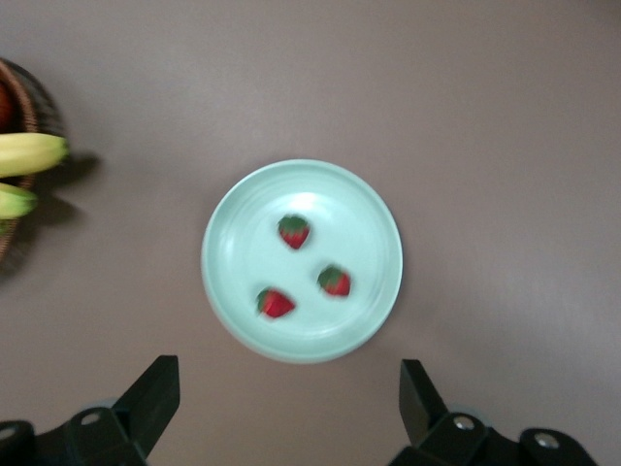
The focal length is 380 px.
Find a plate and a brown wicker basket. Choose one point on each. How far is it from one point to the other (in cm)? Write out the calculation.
Plate: pixel (374, 228), depth ~ 37.6 cm
Brown wicker basket: pixel (22, 98), depth ~ 37.6 cm
Offset across the image ~ 37.7 cm
Depth offset = 37.6 - 37.6 = 0.0 cm
Total distance = sqrt(offset across the image**2 + depth offset**2) = sqrt(37.7**2 + 0.0**2) = 37.7 cm
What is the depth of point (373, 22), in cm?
36.9
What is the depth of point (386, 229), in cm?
36.6
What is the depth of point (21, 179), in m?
0.383
